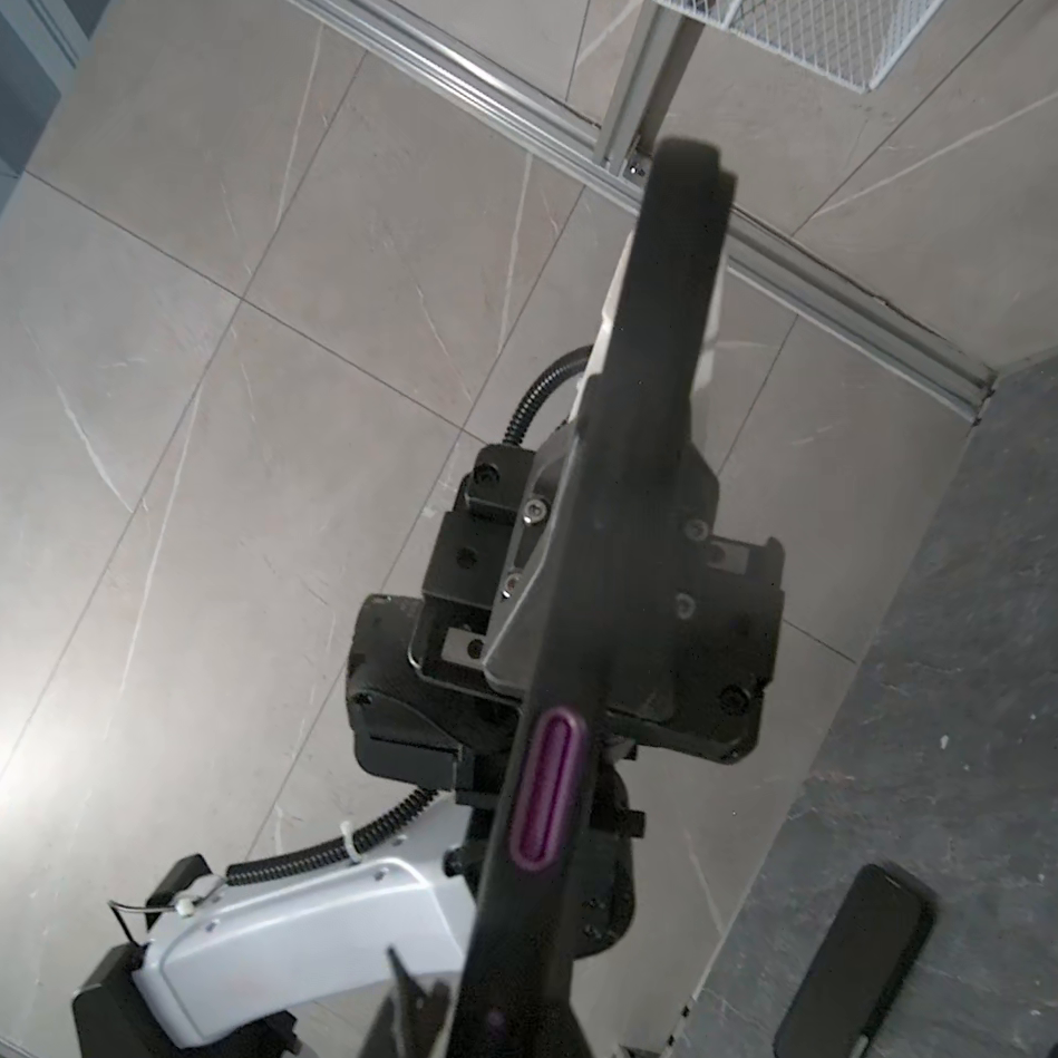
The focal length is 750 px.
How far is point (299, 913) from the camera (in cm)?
32.2
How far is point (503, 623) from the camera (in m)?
0.193
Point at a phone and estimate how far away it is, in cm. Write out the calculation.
Pixel: (884, 920)
Endpoints: (808, 969), (886, 1009)
Size in the image = sqrt((886 - 808)^2 + (1009 - 969)^2) = 88 px
Real size: about 6.1 cm
Depth = focal length * real size / size in the image = 750 * 6.1 / 88 = 52.0 cm
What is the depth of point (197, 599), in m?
0.753
